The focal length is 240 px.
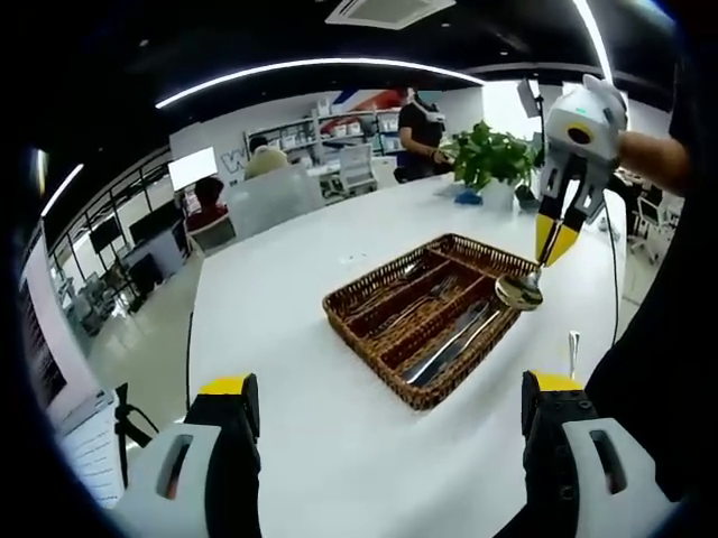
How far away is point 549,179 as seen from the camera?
7.30 inches

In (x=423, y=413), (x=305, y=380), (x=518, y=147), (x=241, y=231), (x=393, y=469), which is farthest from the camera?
(x=241, y=231)

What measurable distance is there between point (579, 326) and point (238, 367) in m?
0.62

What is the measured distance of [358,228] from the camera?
80.5 centimetres

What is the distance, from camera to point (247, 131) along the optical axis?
3587 millimetres

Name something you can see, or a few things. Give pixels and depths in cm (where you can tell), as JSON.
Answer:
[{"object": "potted plant", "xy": [490, 158], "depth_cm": 65.9}, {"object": "spoon", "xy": [519, 291]}, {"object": "white table", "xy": [292, 315], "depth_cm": 46.2}, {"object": "brown wicker basket", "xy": [365, 348], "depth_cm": 30.9}]

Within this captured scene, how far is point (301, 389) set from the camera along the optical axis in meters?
0.31

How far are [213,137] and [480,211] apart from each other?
5250mm

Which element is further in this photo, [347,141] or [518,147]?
[347,141]

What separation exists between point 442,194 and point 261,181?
0.87m

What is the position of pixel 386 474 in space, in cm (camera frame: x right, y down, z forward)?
(0.4, 22.4, 19.7)

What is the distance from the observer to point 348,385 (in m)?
0.31

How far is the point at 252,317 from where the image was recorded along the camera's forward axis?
468mm

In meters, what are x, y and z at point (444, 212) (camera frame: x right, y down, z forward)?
(0.227, -0.232, 0.830)

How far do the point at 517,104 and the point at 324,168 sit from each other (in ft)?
13.85

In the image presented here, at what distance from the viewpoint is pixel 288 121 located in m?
3.88

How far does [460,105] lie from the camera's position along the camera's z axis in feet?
14.73
